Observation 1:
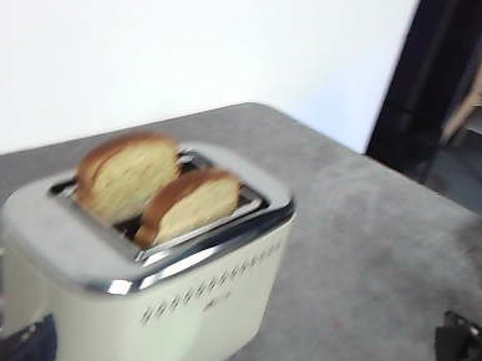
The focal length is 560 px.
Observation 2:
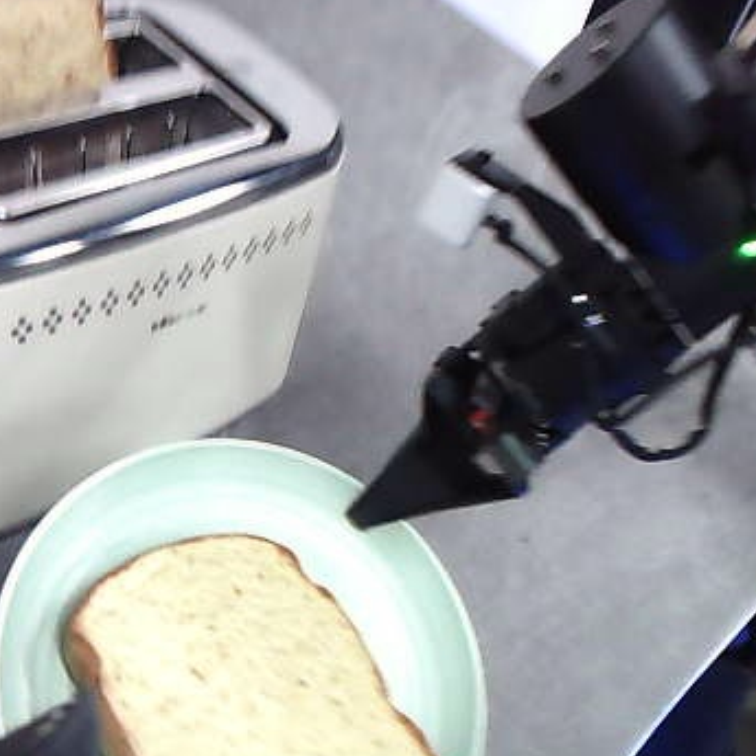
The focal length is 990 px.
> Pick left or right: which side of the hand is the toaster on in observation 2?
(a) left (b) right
(a)
